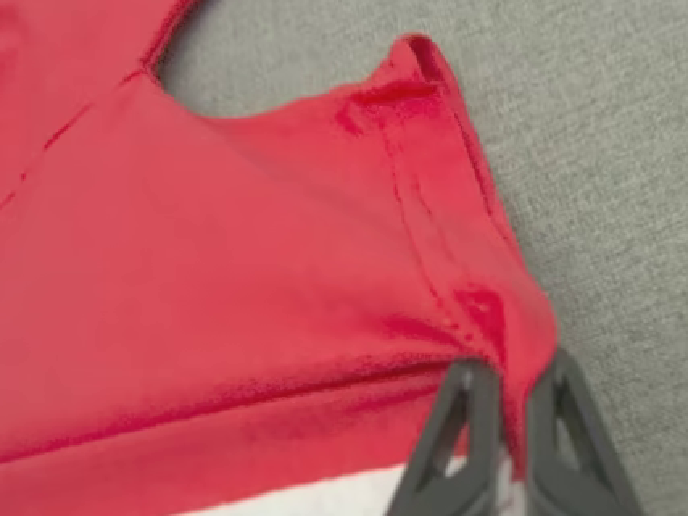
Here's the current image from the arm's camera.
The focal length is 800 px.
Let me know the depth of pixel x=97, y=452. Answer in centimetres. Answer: 19 cm
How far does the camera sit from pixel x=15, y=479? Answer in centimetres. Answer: 19 cm
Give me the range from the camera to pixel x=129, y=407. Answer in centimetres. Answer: 19 cm
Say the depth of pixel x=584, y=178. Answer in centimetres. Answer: 17 cm
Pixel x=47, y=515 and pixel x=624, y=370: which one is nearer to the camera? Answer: pixel x=624, y=370
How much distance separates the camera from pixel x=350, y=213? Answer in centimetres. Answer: 18 cm
